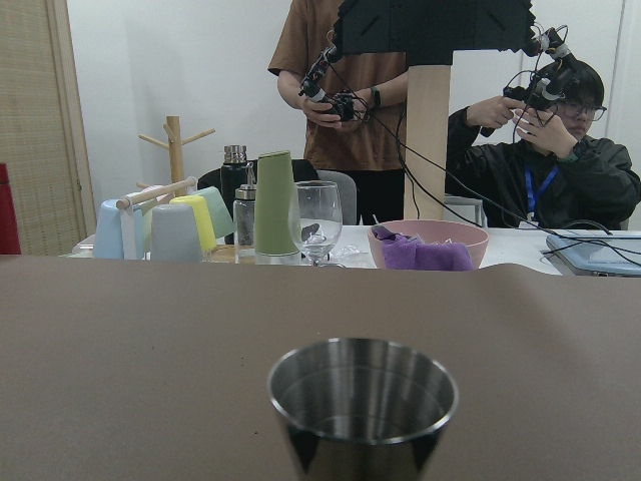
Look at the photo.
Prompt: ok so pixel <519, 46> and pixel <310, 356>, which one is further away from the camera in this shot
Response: Pixel <519, 46>.

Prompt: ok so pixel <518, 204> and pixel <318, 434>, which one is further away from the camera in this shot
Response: Pixel <518, 204>.

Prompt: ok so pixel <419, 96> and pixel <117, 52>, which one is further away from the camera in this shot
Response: Pixel <117, 52>.

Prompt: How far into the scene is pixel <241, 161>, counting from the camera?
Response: About 103.4 centimetres.

